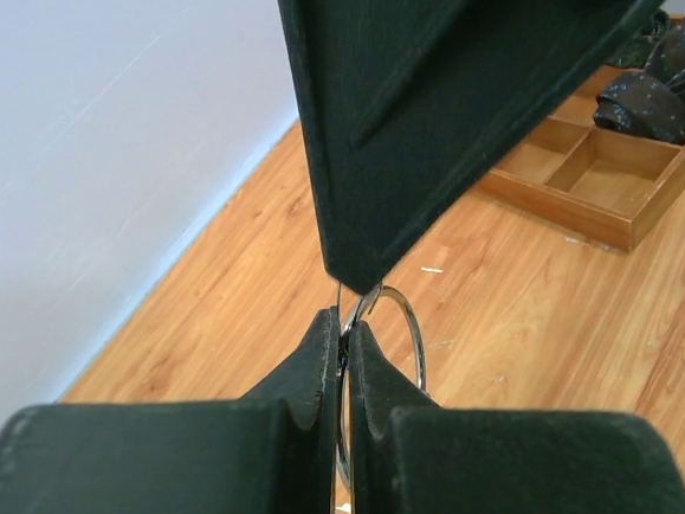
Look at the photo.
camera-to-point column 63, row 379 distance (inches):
27.9
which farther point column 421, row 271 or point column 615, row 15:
point column 421, row 271
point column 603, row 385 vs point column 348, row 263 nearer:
point column 348, row 263
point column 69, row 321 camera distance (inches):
27.3
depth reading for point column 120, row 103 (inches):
25.7
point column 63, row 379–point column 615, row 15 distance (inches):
32.5
